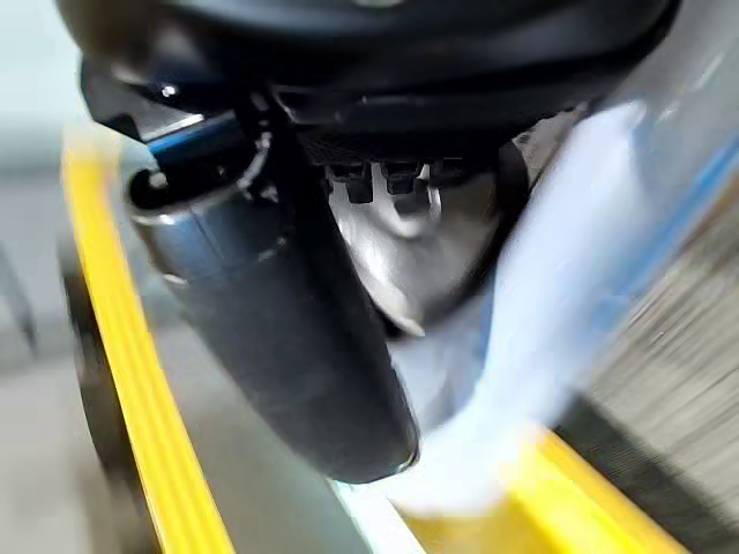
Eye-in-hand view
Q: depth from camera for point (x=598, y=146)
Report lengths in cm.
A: 7.1 cm, roughly.
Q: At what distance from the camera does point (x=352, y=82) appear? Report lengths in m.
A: Point (x=352, y=82) sits about 0.051 m away.
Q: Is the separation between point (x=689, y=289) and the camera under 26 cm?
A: No.
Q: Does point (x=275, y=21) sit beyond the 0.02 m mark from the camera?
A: Yes.
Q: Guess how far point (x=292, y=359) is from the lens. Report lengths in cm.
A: I'd say 6.2 cm.
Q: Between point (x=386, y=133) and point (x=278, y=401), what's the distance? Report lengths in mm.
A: About 55 mm.
